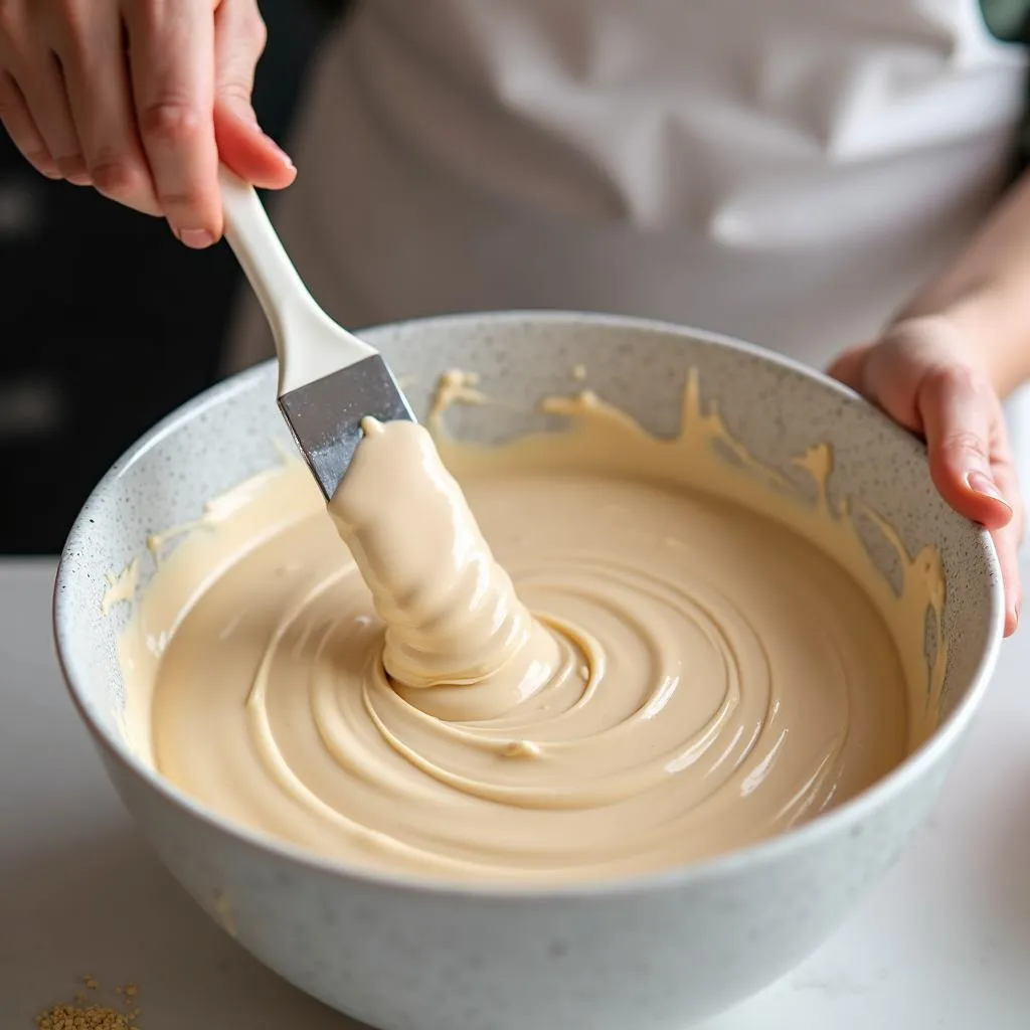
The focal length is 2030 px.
Input: Estimate how far the spatula @ column 309, row 346 lies from the bowl rim @ column 527, row 893 in the physical scene. I need it in inches.
Output: Approximately 9.1 inches.
Input: In this picture, how far from the camera is the spatula? I need it in inches.
Output: Approximately 26.3 inches.
Input: Depth of the white spatula handle from the viewer? I need it in inches.
Output: Approximately 26.3 inches.
Input: Who's closer to the camera, point column 979, row 838 or the bowl rim?
Output: The bowl rim.
Input: Estimate the real-world distance between the white spatula handle @ column 285, row 294 and point column 30, row 813. I need it in inches.
Output: Approximately 7.4 inches.
